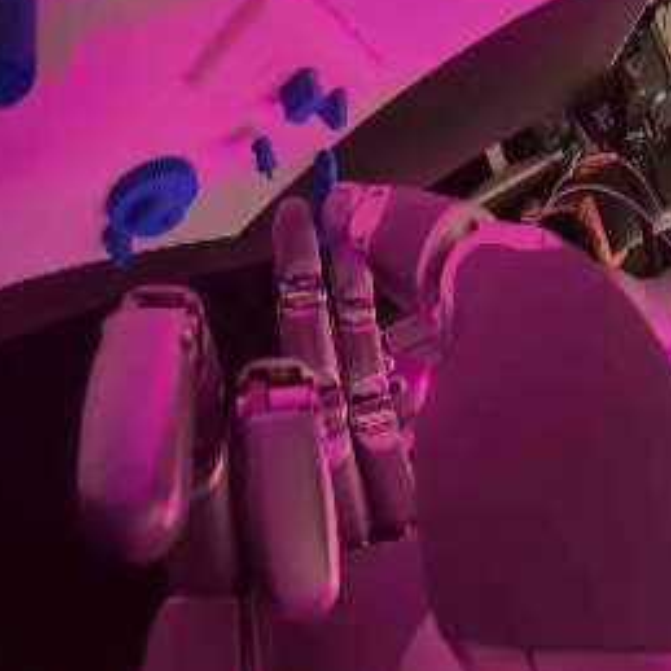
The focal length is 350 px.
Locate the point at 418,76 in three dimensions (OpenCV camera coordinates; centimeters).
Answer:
(6.0, -17.2, 25.2)

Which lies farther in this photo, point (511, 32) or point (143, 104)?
point (511, 32)

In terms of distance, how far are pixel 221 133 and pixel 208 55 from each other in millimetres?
64

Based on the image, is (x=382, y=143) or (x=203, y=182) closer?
(x=203, y=182)

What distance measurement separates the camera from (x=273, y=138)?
242 mm

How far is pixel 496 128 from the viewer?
483 millimetres

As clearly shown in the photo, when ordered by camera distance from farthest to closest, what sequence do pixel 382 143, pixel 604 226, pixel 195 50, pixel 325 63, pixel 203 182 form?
pixel 604 226 → pixel 382 143 → pixel 203 182 → pixel 325 63 → pixel 195 50

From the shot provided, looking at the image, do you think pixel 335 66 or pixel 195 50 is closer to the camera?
pixel 195 50

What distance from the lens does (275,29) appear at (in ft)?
0.484

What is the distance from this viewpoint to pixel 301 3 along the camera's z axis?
5.47 inches

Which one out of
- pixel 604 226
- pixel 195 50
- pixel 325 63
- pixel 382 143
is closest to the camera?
pixel 195 50

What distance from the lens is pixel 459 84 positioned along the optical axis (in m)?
0.295

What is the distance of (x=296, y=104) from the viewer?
18.5 cm

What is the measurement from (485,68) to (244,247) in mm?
339

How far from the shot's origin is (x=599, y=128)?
47.3 cm

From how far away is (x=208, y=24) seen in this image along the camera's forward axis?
0.423 ft

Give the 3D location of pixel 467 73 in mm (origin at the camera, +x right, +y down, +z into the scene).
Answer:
(115, -202, 278)

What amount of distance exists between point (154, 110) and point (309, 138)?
137mm

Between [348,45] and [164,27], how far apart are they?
0.107m

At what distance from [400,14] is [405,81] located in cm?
8.8

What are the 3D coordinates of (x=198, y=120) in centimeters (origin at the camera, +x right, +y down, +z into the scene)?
(-8.4, -9.7, 18.6)

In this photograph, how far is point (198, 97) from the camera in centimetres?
16.8

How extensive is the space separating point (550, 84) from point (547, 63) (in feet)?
0.286
